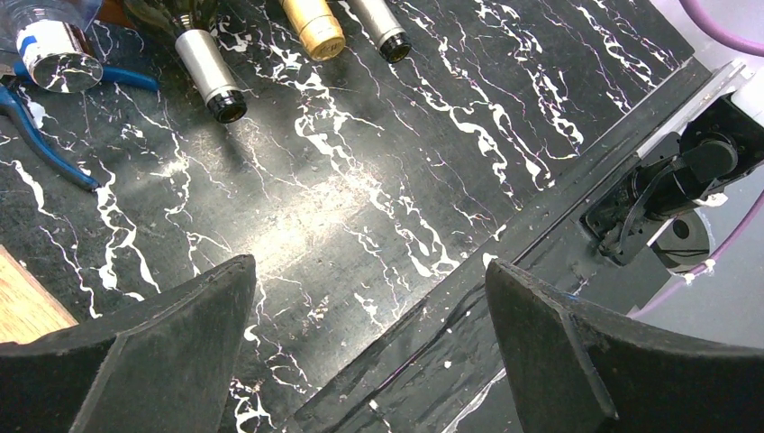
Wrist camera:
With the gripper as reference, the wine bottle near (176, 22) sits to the left.
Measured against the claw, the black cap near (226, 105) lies left.
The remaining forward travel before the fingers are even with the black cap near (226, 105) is 16.7 centimetres.
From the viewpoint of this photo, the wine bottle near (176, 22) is 29.5 centimetres away.
